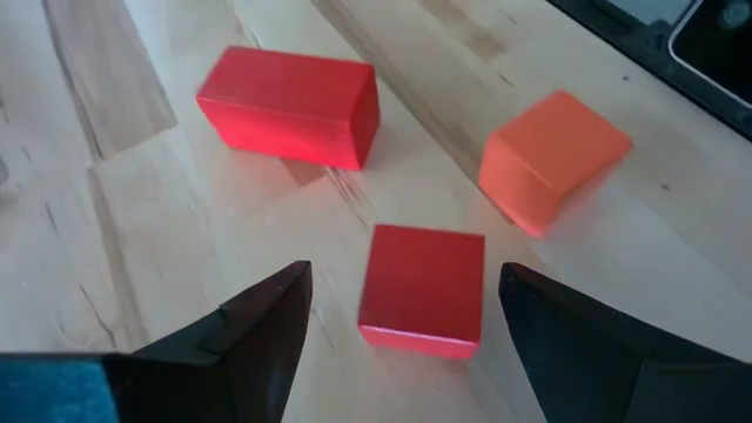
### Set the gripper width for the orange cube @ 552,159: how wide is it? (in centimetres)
2.9 cm

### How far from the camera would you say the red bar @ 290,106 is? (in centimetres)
13.1 cm

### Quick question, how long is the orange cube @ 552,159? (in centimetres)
4.1 cm

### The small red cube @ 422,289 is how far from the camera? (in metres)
0.097 m

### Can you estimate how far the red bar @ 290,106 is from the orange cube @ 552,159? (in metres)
0.086 m

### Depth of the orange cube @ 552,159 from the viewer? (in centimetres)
11.0 cm

